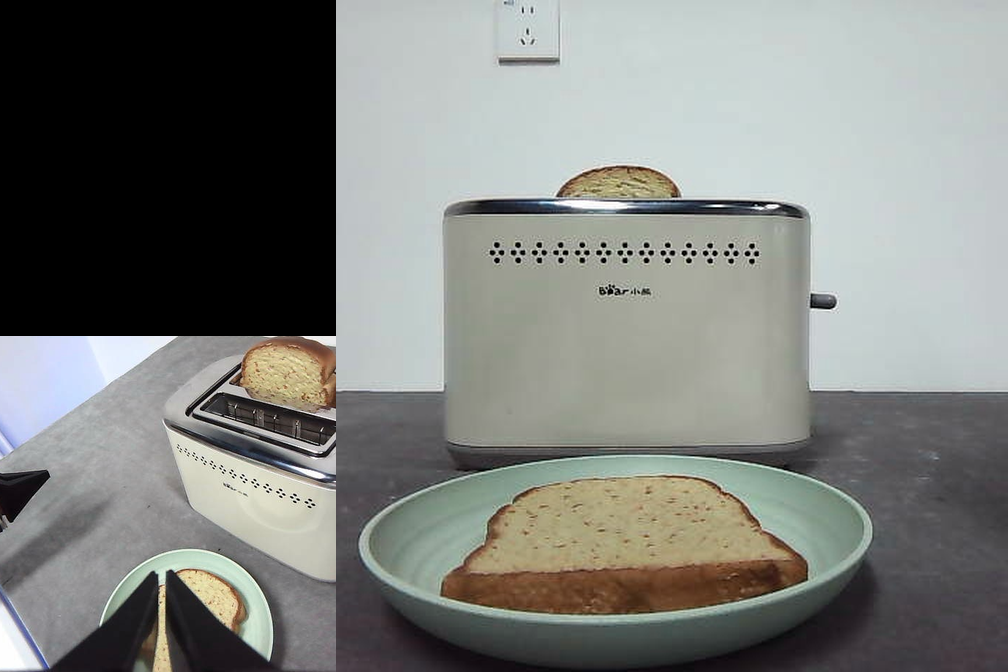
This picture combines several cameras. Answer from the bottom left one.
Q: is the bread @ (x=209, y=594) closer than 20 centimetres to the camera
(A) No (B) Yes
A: A
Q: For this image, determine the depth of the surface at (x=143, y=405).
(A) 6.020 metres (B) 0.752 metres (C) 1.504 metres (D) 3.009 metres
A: B
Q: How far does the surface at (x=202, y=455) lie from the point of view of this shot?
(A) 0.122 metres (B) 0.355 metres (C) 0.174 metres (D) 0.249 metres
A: B
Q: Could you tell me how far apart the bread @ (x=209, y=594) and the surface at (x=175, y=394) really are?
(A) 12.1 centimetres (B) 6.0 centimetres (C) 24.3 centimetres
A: C
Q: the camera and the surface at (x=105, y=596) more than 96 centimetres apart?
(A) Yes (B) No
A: B
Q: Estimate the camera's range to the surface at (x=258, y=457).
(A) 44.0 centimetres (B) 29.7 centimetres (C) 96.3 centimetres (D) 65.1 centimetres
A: B
